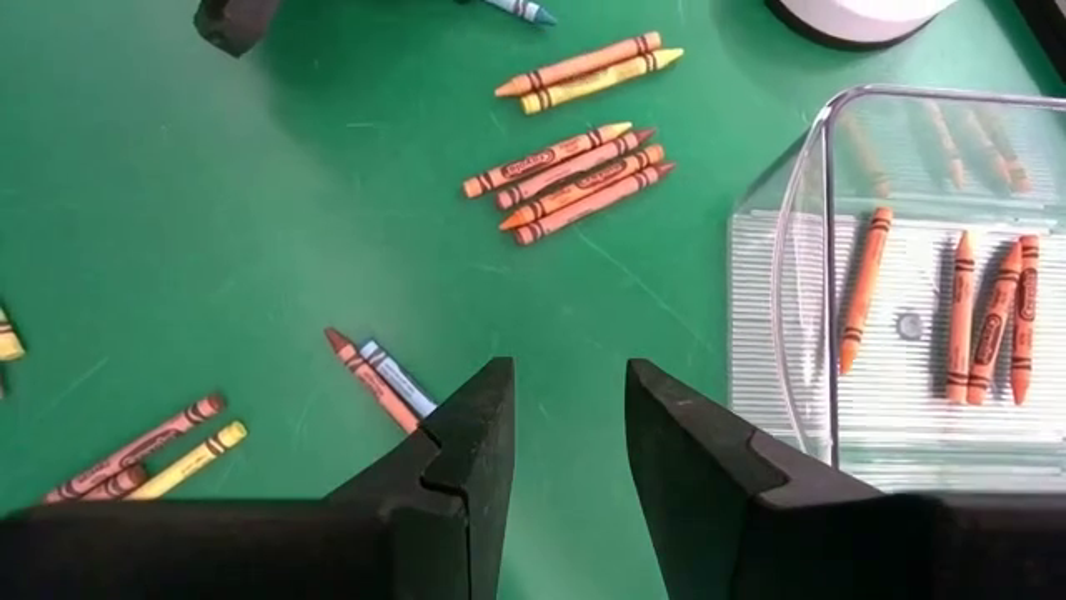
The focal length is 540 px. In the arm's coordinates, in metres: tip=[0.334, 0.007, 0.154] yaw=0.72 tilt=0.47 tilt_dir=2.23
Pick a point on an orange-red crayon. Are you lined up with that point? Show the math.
Orange-red crayon: at (878, 227)
Going straight down, the gripper lands at: (540, 369)
Gap right in the image: about 0.180 m
Gap up in the image: about 0.075 m
Image right, in the arm's axes = (cos(yaw), sin(yaw)) = (cos(0.72), sin(0.72)) = (0.752, 0.659)
Image up, in the arm's axes = (-sin(yaw), cos(yaw)) = (-0.659, 0.752)
Move = gap right * image right + gap up * image up = 0.180 * (0.752, 0.659) + 0.075 * (-0.659, 0.752) = (0.086, 0.175) m
Target = tip + move = (0.334, 0.007) + (0.086, 0.175) = (0.420, 0.182) m
Distance to move = sqrt(0.086^2 + 0.175^2) = 0.195 m
Lined up (within 0.02 m)? 0.195 >= 0.02, so no
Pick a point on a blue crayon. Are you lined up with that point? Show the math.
Blue crayon: at (393, 375)
Going straight down, the gripper lands at: (540, 369)
Gap right in the image: about -0.069 m
Gap up in the image: about -0.003 m
Image right, in the arm's axes = (cos(yaw), sin(yaw)) = (cos(0.72), sin(0.72)) = (0.752, 0.659)
Image up, in the arm's axes = (-sin(yaw), cos(yaw)) = (-0.659, 0.752)
Move = gap right * image right + gap up * image up = -0.069 * (0.752, 0.659) + (-0.003) * (-0.659, 0.752) = (-0.050, -0.048) m
Target = tip + move = (0.334, 0.007) + (-0.050, -0.048) = (0.284, -0.041) m
Distance to move = sqrt((-0.050)^2 + (-0.048)^2) = 0.069 m
Lined up (within 0.02 m)? 0.069 >= 0.02, so no
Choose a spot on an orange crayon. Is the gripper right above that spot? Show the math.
Orange crayon: at (990, 335)
Going straight down, the gripper lands at: (540, 369)
Gap right in the image: about 0.236 m
Gap up in the image: about 0.018 m
Image right, in the arm's axes = (cos(yaw), sin(yaw)) = (cos(0.72), sin(0.72)) = (0.752, 0.659)
Image up, in the arm's axes = (-sin(yaw), cos(yaw)) = (-0.659, 0.752)
Move = gap right * image right + gap up * image up = 0.236 * (0.752, 0.659) + 0.018 * (-0.659, 0.752) = (0.166, 0.169) m
Target = tip + move = (0.334, 0.007) + (0.166, 0.169) = (0.500, 0.176) m
Distance to move = sqrt(0.166^2 + 0.169^2) = 0.237 m
Lined up (within 0.02 m)? 0.237 >= 0.02, so no
